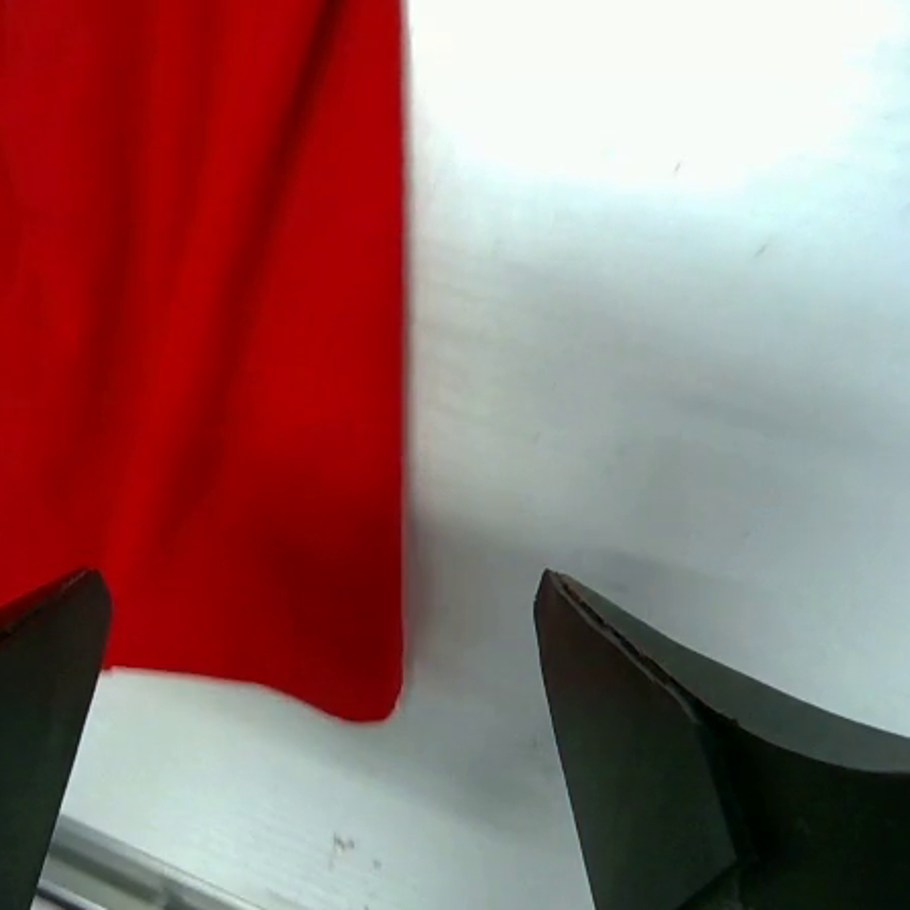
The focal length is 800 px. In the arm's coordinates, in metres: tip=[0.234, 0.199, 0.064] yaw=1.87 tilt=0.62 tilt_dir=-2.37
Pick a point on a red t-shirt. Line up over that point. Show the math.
Red t-shirt: pixel (53, 263)
Going straight down, the gripper lands at: (394, 502)
Error right in the image: about -0.089 m
Error up in the image: about 0.055 m
Image right, in the arm's axes = (cos(yaw), sin(yaw)) = (cos(1.87), sin(1.87)) = (-0.295, 0.956)
Image up, in the arm's axes = (-sin(yaw), cos(yaw)) = (-0.956, -0.295)
Move = error right * image right + error up * image up = -0.089 * (-0.295, 0.956) + 0.055 * (-0.956, -0.295) = (-0.026, -0.101) m
Target = tip + move = (0.234, 0.199) + (-0.026, -0.101) = (0.208, 0.098) m
Distance to move = sqrt((-0.026)^2 + (-0.101)^2) = 0.104 m
Already lined up (within 0.02 m)? 0.104 >= 0.02, so no
